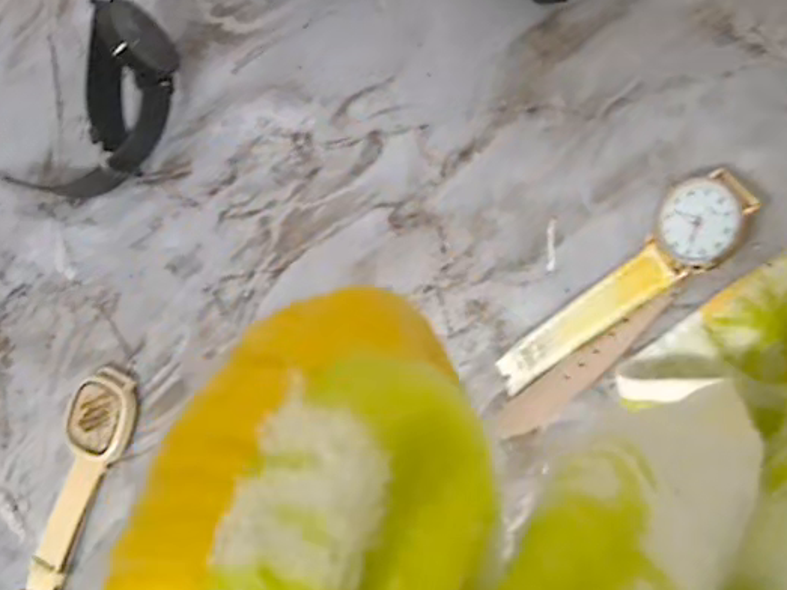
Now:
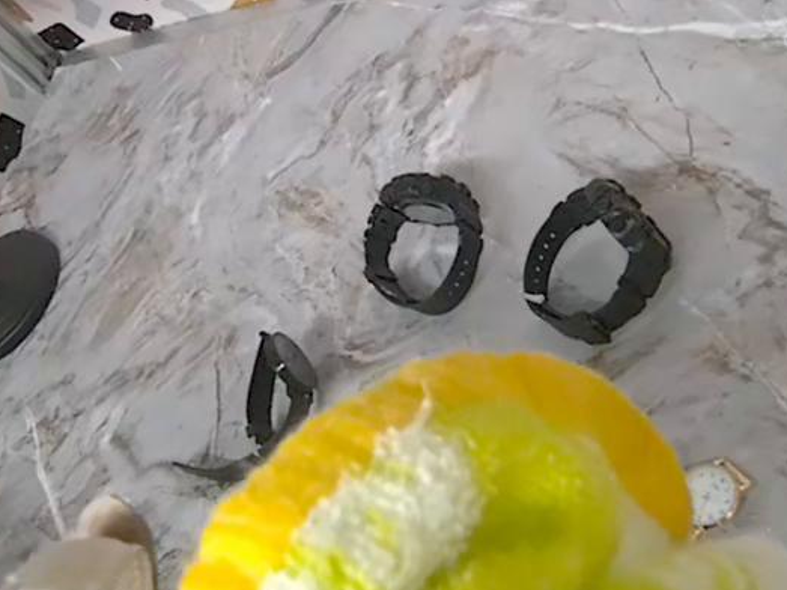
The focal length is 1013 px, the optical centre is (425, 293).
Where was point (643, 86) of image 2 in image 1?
out of view
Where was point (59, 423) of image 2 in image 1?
out of view
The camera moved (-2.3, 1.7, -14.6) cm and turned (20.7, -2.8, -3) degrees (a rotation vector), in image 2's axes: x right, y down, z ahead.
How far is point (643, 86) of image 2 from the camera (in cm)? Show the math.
In image 1: out of view, so can't triangulate
Depth by eye: about 62.0 cm
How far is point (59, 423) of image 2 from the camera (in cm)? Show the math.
In image 1: out of view, so can't triangulate
Depth by eye: about 73.3 cm
